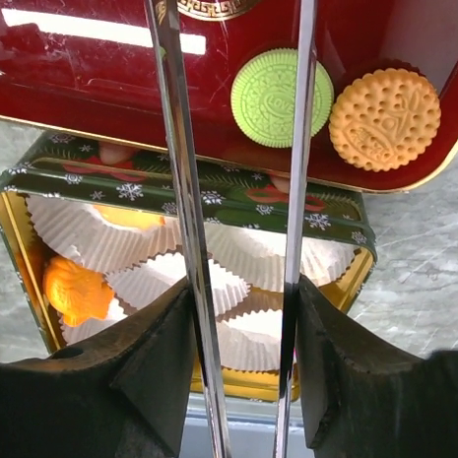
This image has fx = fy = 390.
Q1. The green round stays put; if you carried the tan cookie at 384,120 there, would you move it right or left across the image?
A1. Left.

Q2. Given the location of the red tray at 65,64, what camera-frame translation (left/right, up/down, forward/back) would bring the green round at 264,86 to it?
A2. Left: 8.8cm, up: 1.2cm, forward: 0.6cm.

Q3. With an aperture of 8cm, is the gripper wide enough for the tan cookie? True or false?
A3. True.

